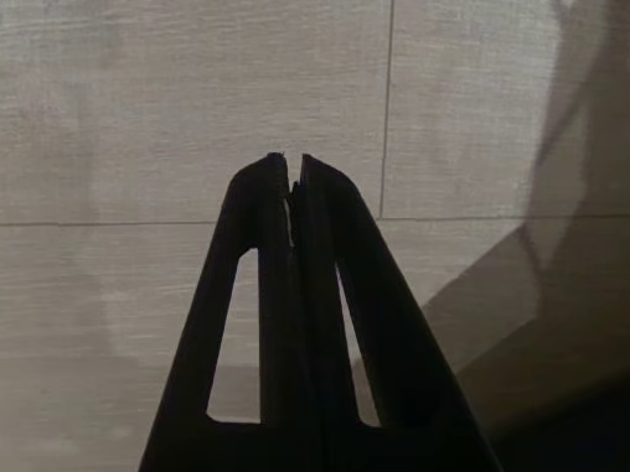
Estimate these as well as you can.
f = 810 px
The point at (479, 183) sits 467mm from the camera.
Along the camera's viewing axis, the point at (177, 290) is 479mm out.
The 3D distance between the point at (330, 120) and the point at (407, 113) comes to 42mm.
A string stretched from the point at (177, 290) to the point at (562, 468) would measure 246mm.
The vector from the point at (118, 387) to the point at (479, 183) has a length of 252mm.
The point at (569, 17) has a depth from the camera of 433mm.
